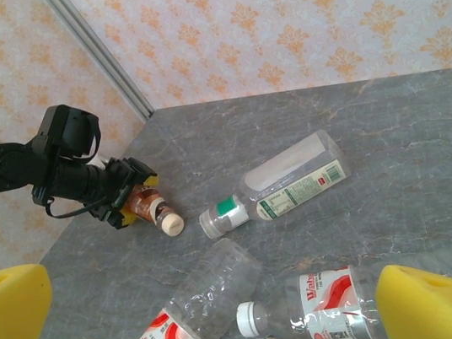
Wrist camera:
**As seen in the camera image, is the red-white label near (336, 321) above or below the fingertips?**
The red-white label near (336, 321) appears below the fingertips in the camera image.

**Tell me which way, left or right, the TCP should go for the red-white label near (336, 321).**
Right!

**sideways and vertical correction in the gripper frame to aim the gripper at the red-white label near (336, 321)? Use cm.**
The sideways and vertical offset from the gripper's axis to the red-white label near (336, 321) is 10.1 cm right and 16.8 cm down.

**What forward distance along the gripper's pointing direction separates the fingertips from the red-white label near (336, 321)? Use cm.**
Still 11.4 cm.

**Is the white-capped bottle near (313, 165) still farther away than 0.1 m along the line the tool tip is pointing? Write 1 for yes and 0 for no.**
1

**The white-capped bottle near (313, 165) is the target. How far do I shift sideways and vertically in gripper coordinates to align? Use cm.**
Move the gripper 12.1 cm right and 11.2 cm down.

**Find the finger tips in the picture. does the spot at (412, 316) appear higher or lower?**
In the picture, the spot at (412, 316) appears lower than the finger tips.

